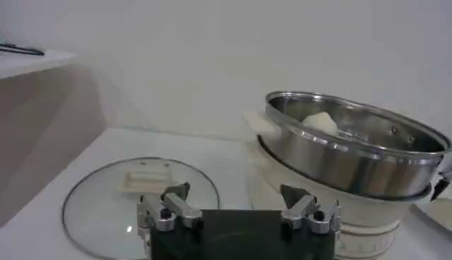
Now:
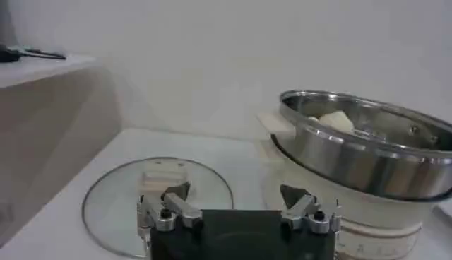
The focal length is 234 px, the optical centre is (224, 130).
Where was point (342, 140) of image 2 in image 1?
[326, 142]
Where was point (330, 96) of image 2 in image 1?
[314, 97]
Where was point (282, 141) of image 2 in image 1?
[267, 142]
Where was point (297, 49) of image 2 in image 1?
[283, 50]
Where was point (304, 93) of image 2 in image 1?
[289, 94]
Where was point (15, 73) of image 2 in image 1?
out of view
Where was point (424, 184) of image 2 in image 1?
[402, 183]
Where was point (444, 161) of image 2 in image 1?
[421, 161]
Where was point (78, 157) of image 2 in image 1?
[59, 158]
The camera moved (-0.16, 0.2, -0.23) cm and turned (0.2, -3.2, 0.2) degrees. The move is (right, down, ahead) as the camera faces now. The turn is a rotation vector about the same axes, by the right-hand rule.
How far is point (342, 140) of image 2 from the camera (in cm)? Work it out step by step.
Same point in image 1: (326, 142)
Lens distortion: small
With the camera's turn undone = (326, 142) rotated by (-0.2, 3.2, -0.2) degrees = (342, 143)
Parallax in y = 143 − 140 = 3 px, too small to triangulate
Estimated depth ≈ 29.3 cm
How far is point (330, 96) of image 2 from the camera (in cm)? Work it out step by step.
Same point in image 1: (314, 97)
Lens distortion: small
With the camera's turn undone = (314, 97) rotated by (-0.2, 3.2, -0.2) degrees = (329, 97)
Parallax in x = 329 − 330 = -1 px, too small to triangulate
Estimated depth ≈ 51.2 cm
